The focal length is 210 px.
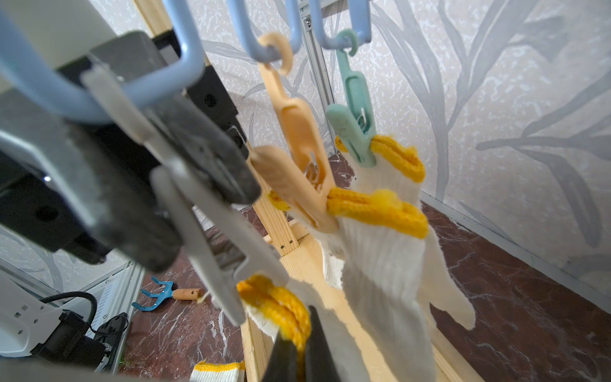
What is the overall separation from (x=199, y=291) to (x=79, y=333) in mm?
209

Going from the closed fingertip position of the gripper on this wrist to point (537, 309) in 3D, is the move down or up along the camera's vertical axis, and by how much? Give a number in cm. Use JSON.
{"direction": "down", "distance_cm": 8.9}

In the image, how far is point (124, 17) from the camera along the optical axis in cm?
47.3

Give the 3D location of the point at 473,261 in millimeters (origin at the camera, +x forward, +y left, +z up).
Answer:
(340, -277, -102)

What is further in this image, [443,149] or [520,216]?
[443,149]

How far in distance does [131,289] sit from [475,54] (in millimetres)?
878

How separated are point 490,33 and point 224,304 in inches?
15.29

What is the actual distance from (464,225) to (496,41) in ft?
0.905

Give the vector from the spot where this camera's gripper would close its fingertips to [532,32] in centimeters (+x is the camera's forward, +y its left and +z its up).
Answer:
(13.6, -25.2, 21.1)

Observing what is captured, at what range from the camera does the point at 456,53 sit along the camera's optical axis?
30.7 cm

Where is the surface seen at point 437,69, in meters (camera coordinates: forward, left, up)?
(0.342, -0.221, 0.183)

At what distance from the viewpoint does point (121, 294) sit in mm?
594

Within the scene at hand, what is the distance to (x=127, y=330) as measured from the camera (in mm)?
491

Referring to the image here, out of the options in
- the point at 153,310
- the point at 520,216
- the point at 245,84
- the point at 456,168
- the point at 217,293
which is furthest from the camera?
the point at 245,84

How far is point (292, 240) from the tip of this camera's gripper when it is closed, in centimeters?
37.7

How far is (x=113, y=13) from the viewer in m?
0.465

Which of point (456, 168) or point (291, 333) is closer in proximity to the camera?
point (291, 333)

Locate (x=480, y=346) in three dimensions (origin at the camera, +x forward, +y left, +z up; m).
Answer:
(0.267, -0.226, -0.179)

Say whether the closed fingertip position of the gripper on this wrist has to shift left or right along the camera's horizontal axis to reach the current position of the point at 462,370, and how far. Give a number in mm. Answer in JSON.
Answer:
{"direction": "right", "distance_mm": 169}

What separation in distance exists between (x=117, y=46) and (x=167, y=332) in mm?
536

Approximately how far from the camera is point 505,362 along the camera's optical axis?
250mm

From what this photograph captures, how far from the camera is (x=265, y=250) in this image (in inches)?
2.73

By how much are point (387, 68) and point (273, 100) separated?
0.451 metres

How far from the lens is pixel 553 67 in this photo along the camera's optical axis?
230 mm

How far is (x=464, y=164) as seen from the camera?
0.376m

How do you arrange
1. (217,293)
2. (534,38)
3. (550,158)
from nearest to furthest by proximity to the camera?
(217,293) < (534,38) < (550,158)

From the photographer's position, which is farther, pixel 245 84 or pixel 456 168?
pixel 245 84
